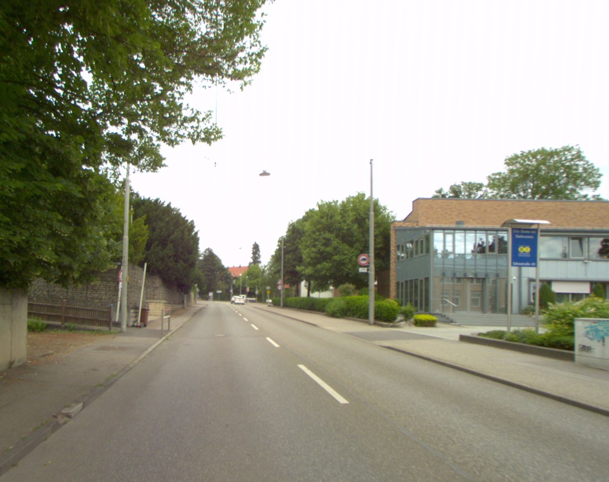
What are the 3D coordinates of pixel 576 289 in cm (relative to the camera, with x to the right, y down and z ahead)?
(1708, 351, 2914)

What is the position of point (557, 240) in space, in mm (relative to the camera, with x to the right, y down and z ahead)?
(16386, 317, 30276)

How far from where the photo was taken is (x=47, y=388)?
211 inches

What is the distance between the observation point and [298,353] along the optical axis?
10002 millimetres

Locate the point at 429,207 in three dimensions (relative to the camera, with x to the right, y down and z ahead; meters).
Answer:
(9.29, -2.39, 33.75)

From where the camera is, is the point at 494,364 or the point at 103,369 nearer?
the point at 103,369

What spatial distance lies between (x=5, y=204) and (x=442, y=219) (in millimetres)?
33190

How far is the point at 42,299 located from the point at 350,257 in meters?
25.2

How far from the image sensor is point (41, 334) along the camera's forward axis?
12.7m

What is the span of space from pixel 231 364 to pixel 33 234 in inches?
216

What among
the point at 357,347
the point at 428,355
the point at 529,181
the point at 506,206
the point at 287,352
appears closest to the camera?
the point at 287,352

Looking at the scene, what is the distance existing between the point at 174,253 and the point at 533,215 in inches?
1124

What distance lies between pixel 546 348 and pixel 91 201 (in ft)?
38.3

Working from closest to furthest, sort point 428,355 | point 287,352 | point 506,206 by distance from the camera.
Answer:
point 287,352 < point 428,355 < point 506,206

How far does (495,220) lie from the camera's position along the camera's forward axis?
34677 mm

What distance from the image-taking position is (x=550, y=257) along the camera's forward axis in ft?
96.0

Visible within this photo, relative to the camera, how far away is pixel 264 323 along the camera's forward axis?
20195mm

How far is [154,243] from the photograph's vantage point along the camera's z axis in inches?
1016

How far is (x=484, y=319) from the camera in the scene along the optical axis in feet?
82.3

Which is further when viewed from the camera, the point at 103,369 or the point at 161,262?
the point at 161,262

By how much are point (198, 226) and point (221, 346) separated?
907 inches

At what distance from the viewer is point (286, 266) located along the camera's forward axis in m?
48.8

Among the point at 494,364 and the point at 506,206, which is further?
the point at 506,206
